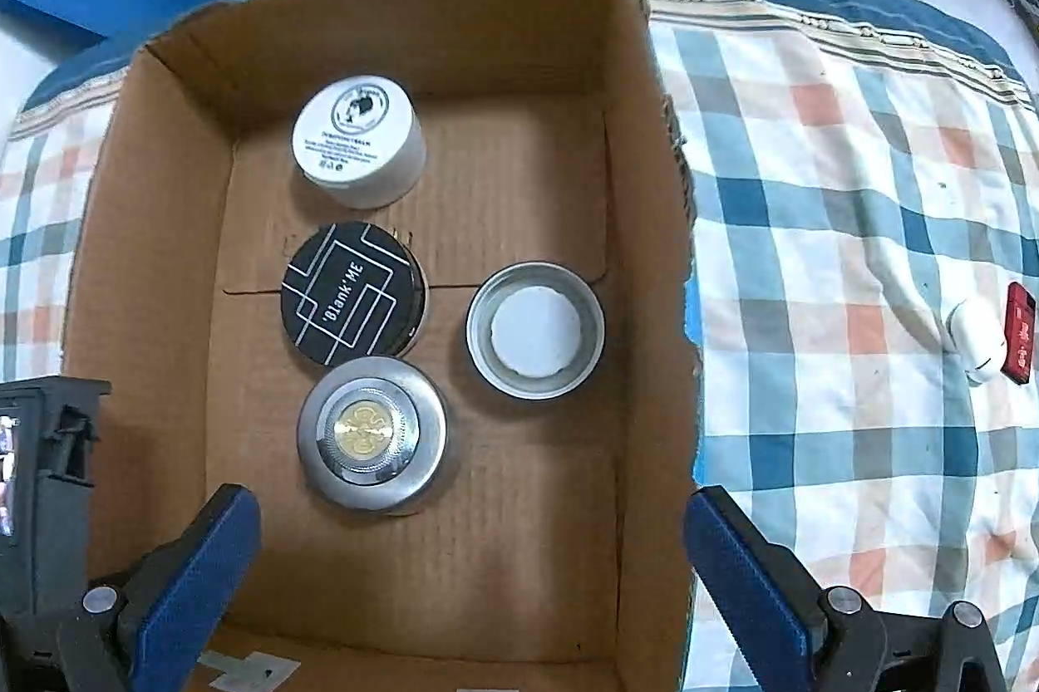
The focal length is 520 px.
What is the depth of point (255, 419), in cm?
27.3
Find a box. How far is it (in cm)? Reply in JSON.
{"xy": [545, 578], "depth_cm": 23.8}
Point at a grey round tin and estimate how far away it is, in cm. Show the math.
Location: (374, 429)
Opposite edges: (363, 510), (384, 357)
Apparent size = sqrt((384 - 363)**2 + (510 - 357)**2) = 154 px
True size ~ 6.6 cm
Distance from the camera = focal length * true size / apparent size = 520 * 6.6 / 154 = 22.3 cm
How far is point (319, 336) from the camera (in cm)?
24.7
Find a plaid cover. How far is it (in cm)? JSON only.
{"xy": [873, 177], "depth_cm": 23.5}
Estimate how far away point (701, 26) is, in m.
0.27
